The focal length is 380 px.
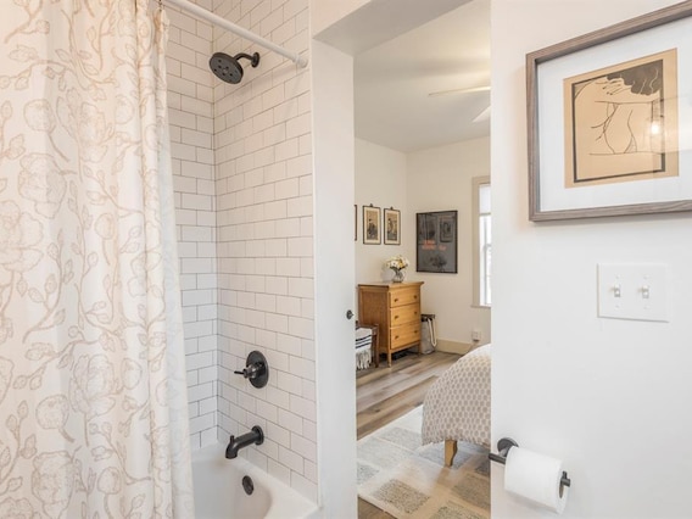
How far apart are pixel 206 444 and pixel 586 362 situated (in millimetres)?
1727

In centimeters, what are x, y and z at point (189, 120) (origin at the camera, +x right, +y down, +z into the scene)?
(-75, -67, 182)

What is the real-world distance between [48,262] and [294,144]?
911 millimetres

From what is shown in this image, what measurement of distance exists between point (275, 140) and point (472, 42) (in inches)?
67.6

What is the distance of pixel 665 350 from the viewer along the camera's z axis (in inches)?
30.1

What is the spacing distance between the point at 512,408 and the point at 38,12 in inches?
58.7

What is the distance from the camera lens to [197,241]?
6.07 ft

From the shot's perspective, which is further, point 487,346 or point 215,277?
point 487,346

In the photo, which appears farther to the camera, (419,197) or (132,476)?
(419,197)

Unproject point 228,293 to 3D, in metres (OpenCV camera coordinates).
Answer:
(-0.57, 0.16, 1.85)

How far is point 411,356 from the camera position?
481cm

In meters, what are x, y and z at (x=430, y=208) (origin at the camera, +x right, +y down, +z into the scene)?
(1.12, -0.67, 5.09)

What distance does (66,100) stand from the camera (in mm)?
973

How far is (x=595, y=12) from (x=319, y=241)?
1.01 meters

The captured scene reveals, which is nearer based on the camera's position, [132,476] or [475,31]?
[132,476]

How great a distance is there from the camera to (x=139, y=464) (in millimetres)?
1022

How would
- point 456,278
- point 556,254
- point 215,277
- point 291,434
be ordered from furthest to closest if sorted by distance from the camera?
point 456,278 > point 215,277 > point 291,434 > point 556,254

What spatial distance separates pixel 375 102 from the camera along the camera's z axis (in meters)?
3.51

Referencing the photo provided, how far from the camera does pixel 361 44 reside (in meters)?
1.51

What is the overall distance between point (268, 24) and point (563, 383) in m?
1.67

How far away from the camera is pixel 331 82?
1510 millimetres

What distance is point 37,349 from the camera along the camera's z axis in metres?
0.89

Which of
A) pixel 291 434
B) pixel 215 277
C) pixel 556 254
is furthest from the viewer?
pixel 215 277
